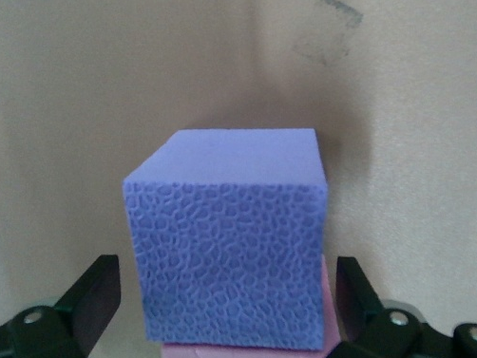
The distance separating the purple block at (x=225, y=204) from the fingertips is 3.0 inches.
